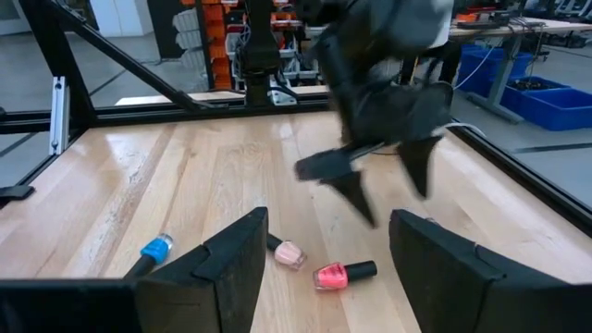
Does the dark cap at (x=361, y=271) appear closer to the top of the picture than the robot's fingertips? No.
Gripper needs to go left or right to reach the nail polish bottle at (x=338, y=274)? Right.
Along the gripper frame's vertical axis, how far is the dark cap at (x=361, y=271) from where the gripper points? You'd move 14 centimeters down.
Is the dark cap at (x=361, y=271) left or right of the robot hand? Right, judging by the image.
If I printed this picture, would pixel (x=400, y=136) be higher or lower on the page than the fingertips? In the picture, pixel (x=400, y=136) appears higher than the fingertips.
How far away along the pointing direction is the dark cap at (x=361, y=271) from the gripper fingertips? 14 centimeters in the pointing direction.
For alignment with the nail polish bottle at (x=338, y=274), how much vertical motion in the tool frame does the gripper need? That's 14 centimeters down, gripper frame.
